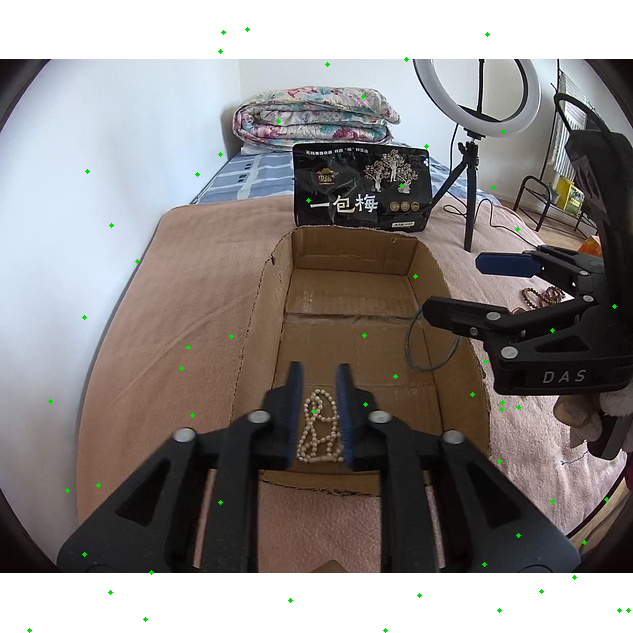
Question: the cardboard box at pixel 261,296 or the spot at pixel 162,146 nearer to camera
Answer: the cardboard box at pixel 261,296

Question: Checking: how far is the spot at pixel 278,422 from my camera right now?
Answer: 74 mm

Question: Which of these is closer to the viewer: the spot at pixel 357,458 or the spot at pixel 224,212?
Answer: the spot at pixel 357,458

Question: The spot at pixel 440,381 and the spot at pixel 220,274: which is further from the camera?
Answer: the spot at pixel 220,274

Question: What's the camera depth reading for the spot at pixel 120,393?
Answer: 189 mm

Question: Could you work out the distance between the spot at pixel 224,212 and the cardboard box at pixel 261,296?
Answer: 328 mm

